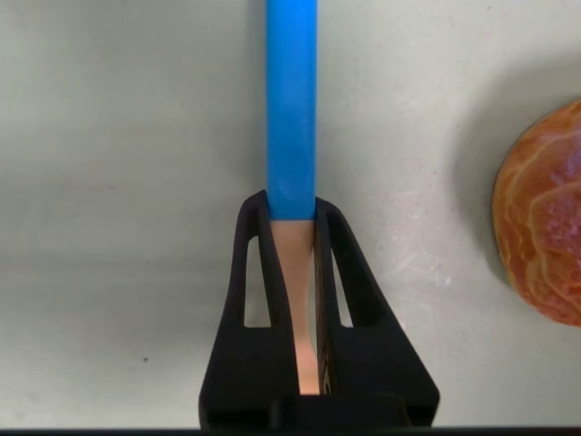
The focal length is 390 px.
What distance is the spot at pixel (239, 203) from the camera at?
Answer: 13.2 centimetres.
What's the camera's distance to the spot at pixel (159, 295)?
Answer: 13.7 centimetres.
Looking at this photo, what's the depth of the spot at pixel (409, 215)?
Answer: 13.6 centimetres.
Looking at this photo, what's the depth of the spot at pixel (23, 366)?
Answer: 13.9 centimetres.
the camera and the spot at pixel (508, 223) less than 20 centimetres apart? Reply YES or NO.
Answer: YES.
